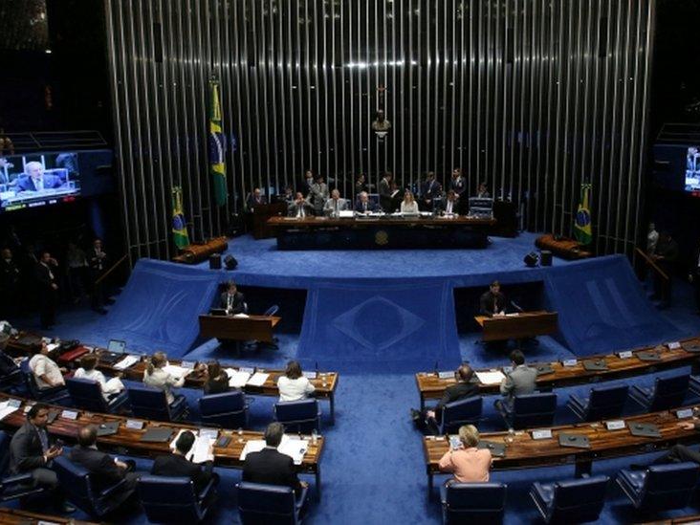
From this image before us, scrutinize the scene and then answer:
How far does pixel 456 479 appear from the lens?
640cm

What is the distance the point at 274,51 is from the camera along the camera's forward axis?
17.9m

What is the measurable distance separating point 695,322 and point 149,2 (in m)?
13.7

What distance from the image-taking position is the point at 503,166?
1781 cm

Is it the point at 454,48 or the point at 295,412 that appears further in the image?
the point at 454,48

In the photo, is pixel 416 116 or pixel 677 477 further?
pixel 416 116

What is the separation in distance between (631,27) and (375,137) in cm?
726

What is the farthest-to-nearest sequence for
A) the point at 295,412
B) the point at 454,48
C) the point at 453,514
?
the point at 454,48 > the point at 295,412 > the point at 453,514

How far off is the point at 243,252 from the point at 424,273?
15.4ft

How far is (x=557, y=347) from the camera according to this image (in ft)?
38.8

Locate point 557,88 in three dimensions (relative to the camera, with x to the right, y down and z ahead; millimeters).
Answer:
(5242, -4387, 16389)

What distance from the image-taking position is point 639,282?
1323cm

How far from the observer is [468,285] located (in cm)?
1216

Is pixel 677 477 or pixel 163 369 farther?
pixel 163 369

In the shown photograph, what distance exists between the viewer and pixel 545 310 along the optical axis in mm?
12424

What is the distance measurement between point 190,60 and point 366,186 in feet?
18.9

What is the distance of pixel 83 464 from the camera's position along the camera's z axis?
6760 millimetres

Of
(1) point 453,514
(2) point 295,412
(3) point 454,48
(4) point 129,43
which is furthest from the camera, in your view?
(3) point 454,48

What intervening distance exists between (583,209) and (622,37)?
13.0ft

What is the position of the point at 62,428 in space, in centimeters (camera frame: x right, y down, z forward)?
(-332, 193, 788)

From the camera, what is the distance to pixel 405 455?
8.36m

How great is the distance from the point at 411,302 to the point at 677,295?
680 centimetres

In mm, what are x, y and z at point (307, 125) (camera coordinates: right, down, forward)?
(-1172, -3799, 18478)
